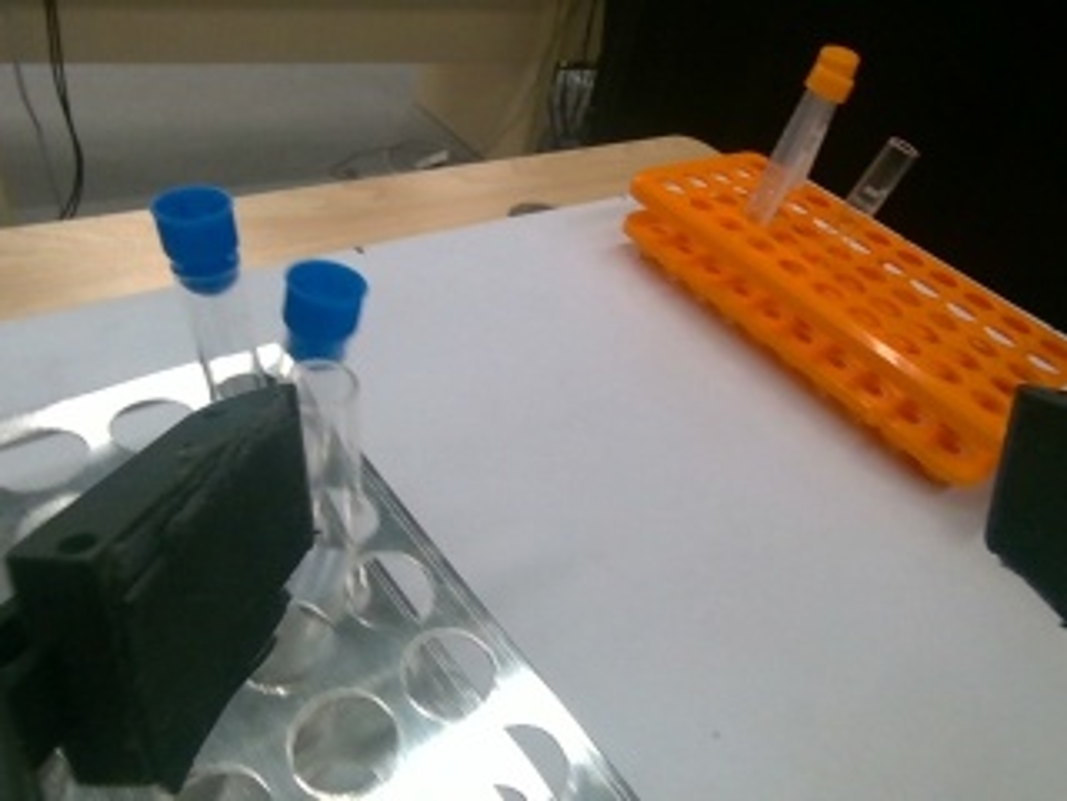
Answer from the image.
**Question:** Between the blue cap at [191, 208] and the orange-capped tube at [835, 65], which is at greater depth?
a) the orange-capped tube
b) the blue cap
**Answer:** a

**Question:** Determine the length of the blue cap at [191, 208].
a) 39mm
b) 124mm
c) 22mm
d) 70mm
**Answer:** c

